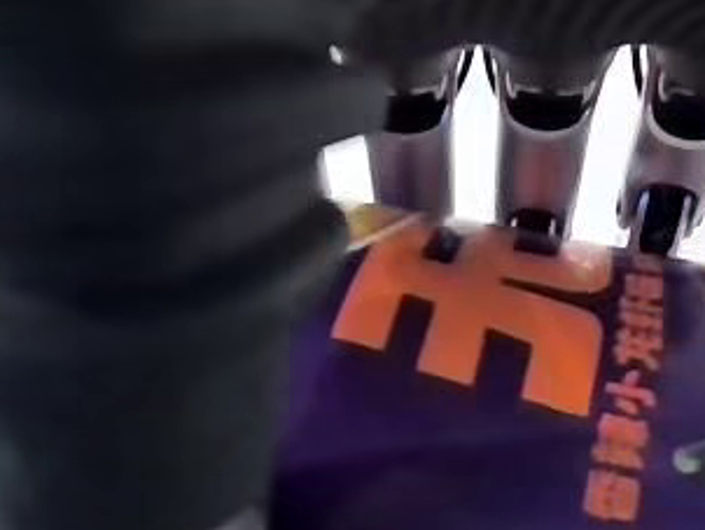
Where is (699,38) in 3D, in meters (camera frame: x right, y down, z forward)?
(0.041, -0.026, 0.085)

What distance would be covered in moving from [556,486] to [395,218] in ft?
0.156

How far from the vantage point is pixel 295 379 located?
9.1 centimetres

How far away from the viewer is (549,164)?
0.134 meters

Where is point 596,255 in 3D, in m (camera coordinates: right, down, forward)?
(0.036, -0.001, 0.103)

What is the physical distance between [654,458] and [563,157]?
0.067 meters

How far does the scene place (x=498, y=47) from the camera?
0.289 ft

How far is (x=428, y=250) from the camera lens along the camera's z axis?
4.03 inches

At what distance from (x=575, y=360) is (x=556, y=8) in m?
0.041

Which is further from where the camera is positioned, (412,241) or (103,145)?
(412,241)

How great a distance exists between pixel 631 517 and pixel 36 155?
0.232ft

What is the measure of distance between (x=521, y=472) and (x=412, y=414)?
0.016 meters

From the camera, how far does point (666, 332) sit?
0.301 ft

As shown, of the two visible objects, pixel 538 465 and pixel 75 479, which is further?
pixel 538 465

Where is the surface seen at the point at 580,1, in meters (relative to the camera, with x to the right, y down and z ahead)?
(0.024, -0.027, 0.079)

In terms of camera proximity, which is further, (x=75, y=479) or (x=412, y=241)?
(x=412, y=241)

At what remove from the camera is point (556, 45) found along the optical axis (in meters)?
0.085

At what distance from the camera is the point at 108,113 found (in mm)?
47

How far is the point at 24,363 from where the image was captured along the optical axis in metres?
0.052

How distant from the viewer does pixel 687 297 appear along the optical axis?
96mm

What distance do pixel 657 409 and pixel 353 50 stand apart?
5.5 centimetres
